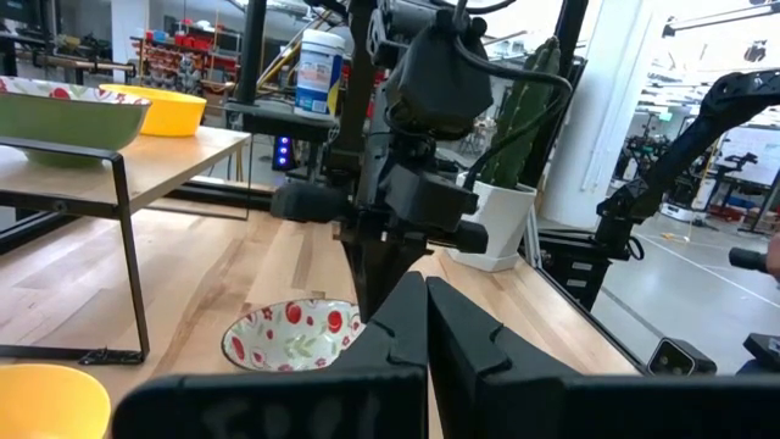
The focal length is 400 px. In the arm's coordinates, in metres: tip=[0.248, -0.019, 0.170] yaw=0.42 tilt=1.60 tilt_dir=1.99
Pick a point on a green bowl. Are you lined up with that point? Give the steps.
Green bowl: at (61, 121)
Going straight down, the gripper lands: below the image
Error right in the image ≈ -0.281 m
Error up in the image ≈ 0.229 m
Image right, in the arm's axes = (cos(yaw), sin(yaw)) = (cos(0.42), sin(0.42)) = (0.913, 0.408)
Image up, in the arm's axes = (-sin(yaw), cos(yaw)) = (-0.408, 0.913)
Move = error right × image right + error up × image up = -0.281 × (0.913, 0.408) + 0.229 × (-0.408, 0.913) = (-0.350, 0.094) m
New position = tip + move = (0.248, -0.019) + (-0.350, 0.094) = (-0.102, 0.075) m
Distance to move = √((-0.350)² + 0.094²) = 0.362 m
Lined up (within 0.02 m)? 0.362 ≥ 0.02, so no
